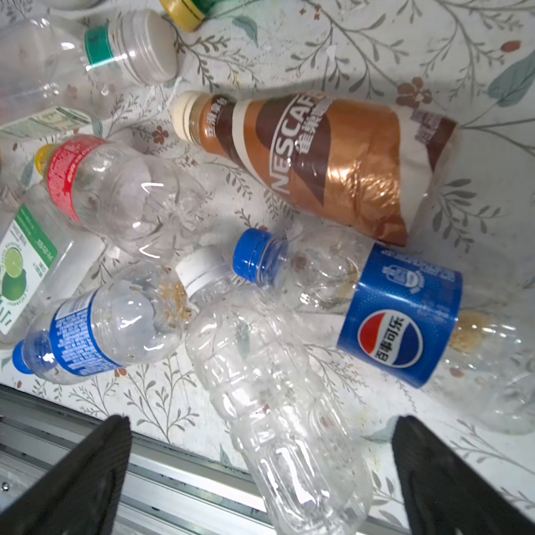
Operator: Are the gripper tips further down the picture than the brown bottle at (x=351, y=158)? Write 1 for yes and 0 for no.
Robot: 1.
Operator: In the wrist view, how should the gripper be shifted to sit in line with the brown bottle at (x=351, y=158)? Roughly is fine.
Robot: 41 mm right, then 66 mm up.
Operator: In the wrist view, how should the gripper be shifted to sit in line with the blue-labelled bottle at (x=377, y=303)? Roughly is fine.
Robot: 53 mm right, then 12 mm up.
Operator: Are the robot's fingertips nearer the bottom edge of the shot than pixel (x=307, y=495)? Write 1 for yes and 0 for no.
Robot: 0.
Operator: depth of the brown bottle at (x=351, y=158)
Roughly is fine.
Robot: 132 mm.
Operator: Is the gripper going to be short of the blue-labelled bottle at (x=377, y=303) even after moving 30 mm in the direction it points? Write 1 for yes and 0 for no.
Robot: 1
